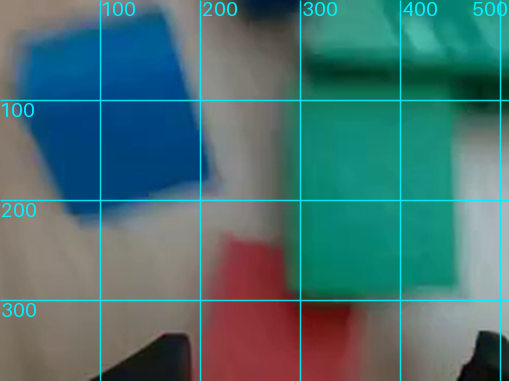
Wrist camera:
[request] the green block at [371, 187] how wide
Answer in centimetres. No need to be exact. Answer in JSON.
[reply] {"answer_cm": 3}
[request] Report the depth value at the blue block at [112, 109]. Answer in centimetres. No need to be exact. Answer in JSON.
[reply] {"answer_cm": 13}
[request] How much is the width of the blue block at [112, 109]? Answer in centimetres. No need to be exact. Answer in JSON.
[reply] {"answer_cm": 3}
